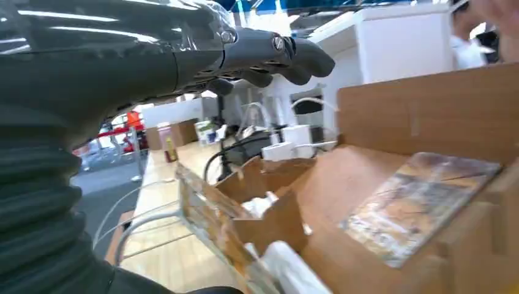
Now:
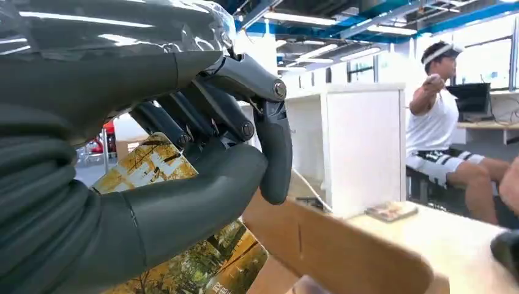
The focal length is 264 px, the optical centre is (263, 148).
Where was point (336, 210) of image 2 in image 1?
hidden
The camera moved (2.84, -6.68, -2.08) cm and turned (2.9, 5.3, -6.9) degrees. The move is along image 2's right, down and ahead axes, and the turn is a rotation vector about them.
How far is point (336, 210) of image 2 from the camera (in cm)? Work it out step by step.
Same point in image 1: hidden, so can't triangulate
Depth ≈ 47.0 cm
